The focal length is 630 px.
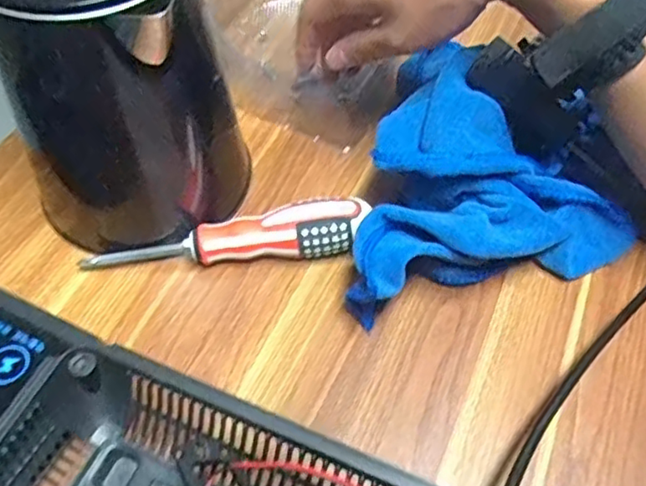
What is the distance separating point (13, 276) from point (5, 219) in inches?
1.89

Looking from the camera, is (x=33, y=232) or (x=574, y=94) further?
(x=33, y=232)

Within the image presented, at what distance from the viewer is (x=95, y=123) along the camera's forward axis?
383 millimetres

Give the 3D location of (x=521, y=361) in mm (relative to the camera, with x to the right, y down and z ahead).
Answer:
(118, 70, 375)

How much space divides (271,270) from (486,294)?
5.42 inches

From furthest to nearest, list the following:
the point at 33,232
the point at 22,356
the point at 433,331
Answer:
the point at 33,232
the point at 433,331
the point at 22,356

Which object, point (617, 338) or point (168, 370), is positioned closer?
point (168, 370)

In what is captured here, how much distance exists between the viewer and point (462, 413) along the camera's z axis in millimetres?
356

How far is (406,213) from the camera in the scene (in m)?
0.362

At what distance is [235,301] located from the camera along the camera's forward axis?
39.7 centimetres

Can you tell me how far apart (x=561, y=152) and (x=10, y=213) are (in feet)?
1.223

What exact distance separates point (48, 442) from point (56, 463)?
12 mm

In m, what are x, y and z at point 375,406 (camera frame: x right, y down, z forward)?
(0.030, 0.092, 0.356)

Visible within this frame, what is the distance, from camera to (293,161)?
0.469 m

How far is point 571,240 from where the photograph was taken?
0.397 m

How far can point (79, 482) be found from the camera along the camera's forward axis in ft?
1.029

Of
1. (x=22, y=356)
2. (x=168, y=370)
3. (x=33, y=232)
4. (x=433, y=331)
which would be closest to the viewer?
(x=168, y=370)

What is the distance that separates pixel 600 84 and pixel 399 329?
18.1 cm

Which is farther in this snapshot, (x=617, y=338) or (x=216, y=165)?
(x=216, y=165)

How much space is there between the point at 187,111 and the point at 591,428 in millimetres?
297

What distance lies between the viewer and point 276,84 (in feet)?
1.702

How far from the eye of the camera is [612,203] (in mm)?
406

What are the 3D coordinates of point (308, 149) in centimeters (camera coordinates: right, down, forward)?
(-1.1, -7.1, 47.9)
